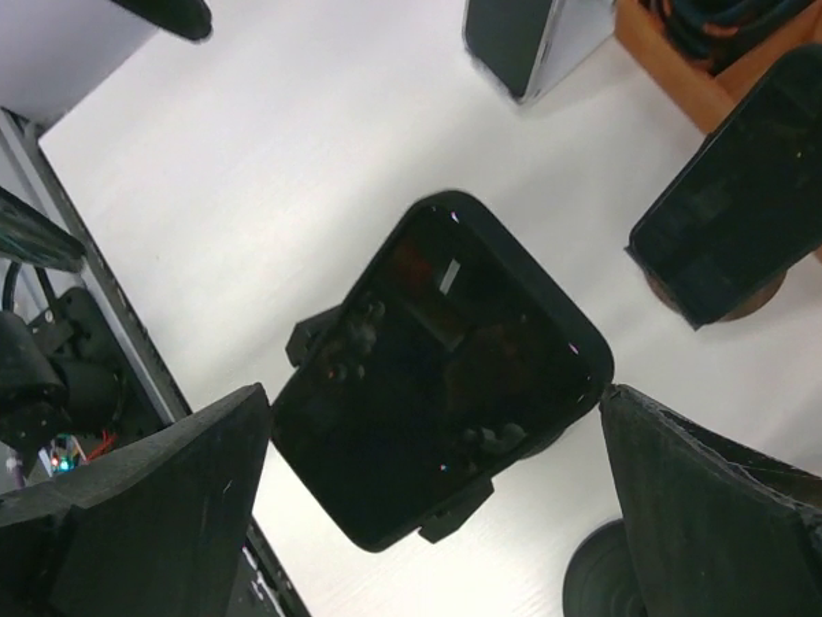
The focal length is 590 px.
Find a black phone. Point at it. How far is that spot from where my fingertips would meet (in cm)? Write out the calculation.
Where the fingertips would meet: at (433, 397), depth ≈ 15.0 cm
Black phone: at (815, 147), depth ≈ 26.1 cm
Ahead = object depth − fingertip depth = 26.1 − 15.0 = 11.1 cm
Right of the fingertips ≈ 16.9 cm
Down from the fingertips ≈ -9.9 cm
Total distance = √(ahead² + right² + down²) = √(11.1² + 16.9² + (-9.9)²) = 22.5 cm
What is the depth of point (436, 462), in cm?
19.6
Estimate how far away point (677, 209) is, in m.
0.332
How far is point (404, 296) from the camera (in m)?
0.176
